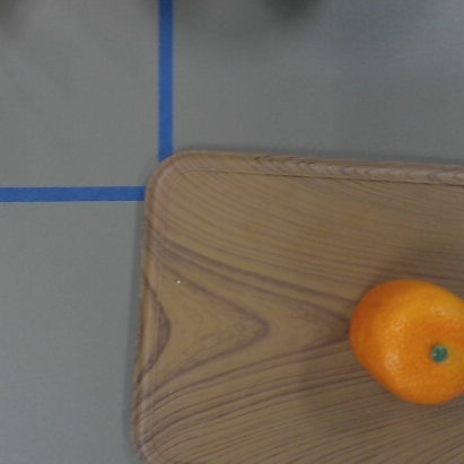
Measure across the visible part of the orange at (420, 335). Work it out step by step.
True size: about 6.8 cm
Edge pixels: (392, 392), (444, 288)
Apparent size = sqrt((444 - 392)^2 + (392 - 288)^2) = 116 px
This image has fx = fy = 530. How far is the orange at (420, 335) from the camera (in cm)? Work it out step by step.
Depth = focal length * true size / apparent size = 530 * 6.8 / 116 = 31.1 cm
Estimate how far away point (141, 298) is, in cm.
35.2
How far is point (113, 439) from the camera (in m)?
0.35
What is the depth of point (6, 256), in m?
0.36
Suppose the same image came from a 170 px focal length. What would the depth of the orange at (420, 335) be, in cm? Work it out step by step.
Depth = focal length * true size / apparent size = 170 * 6.8 / 116 = 10.0 cm
